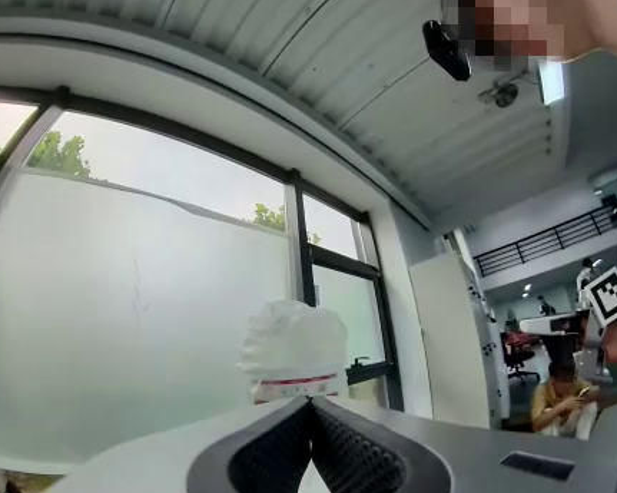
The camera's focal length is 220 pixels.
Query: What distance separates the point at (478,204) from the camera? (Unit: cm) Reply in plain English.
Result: In this image, the depth of the point at (478,204) is roughly 247.8 centimeters.
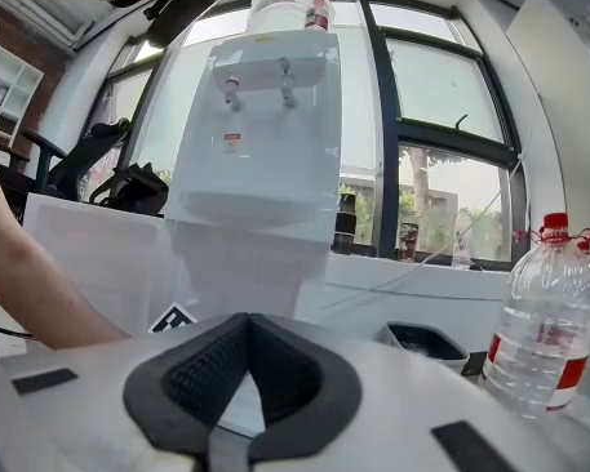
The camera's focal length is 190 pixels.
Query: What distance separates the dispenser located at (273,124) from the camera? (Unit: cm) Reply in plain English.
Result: In this image, the depth of the dispenser located at (273,124) is roughly 33.0 centimeters.
